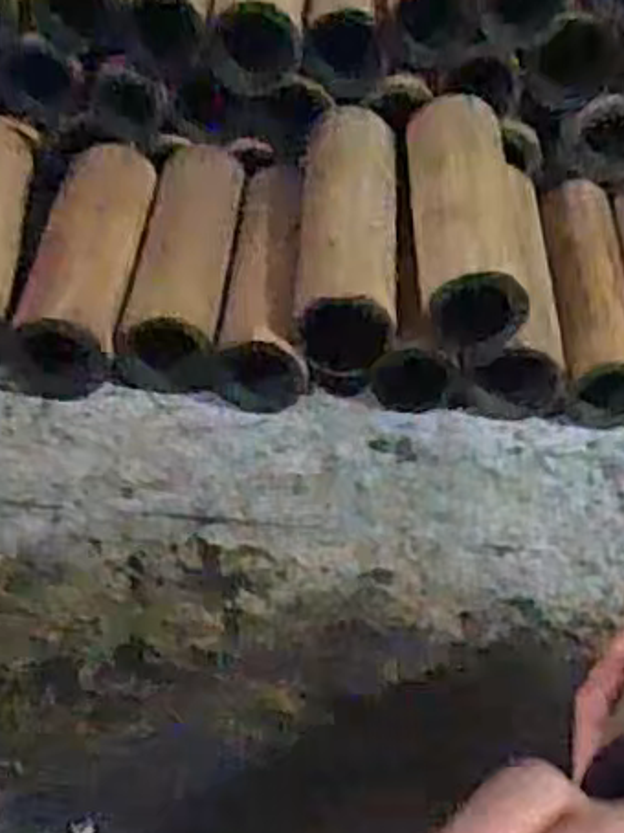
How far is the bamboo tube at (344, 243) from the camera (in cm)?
62.3
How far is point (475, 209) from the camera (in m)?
0.60
